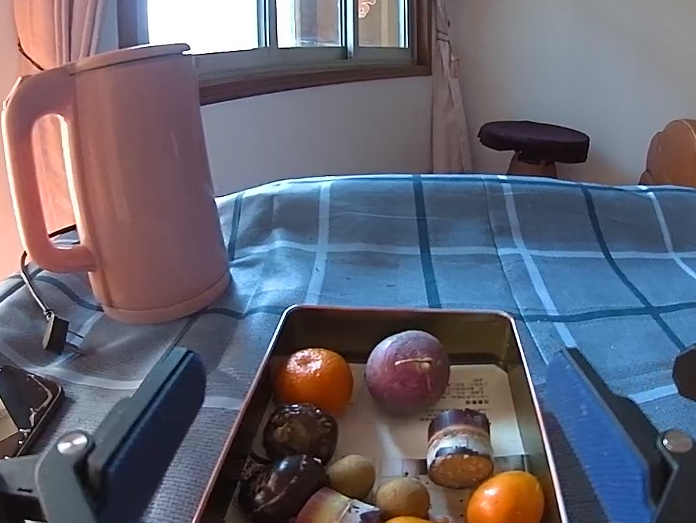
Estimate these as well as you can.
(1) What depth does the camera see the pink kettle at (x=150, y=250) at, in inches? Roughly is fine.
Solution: 13 inches
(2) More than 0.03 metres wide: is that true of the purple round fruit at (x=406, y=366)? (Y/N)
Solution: Y
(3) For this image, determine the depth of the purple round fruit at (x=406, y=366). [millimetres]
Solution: 225 millimetres
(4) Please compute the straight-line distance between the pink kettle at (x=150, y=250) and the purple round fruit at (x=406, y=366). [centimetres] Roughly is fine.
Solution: 23 centimetres
